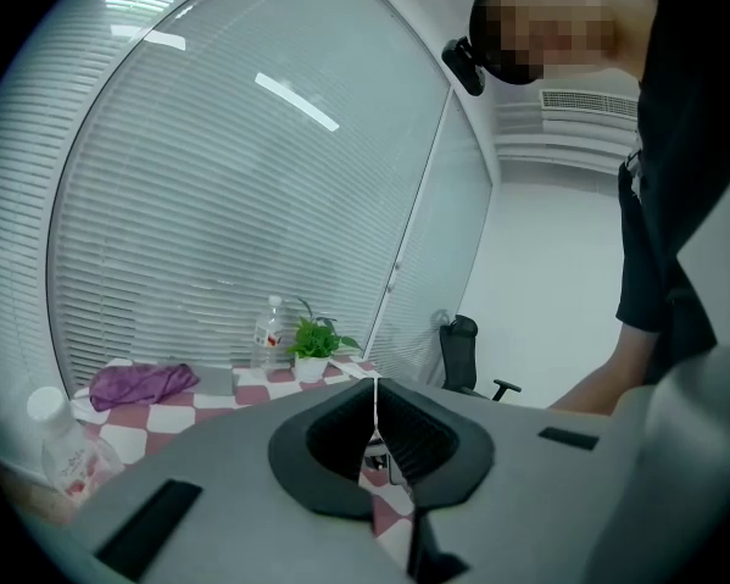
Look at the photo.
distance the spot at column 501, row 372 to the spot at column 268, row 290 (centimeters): 186.9
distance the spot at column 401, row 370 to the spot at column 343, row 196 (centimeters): 110.8
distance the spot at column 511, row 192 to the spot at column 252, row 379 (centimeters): 248.4
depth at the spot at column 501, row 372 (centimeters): 134.4
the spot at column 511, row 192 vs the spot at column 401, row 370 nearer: spot at column 401, row 370
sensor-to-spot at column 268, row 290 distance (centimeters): 50.1
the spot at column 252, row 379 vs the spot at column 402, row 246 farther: spot at column 402, row 246
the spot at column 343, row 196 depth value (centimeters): 56.0
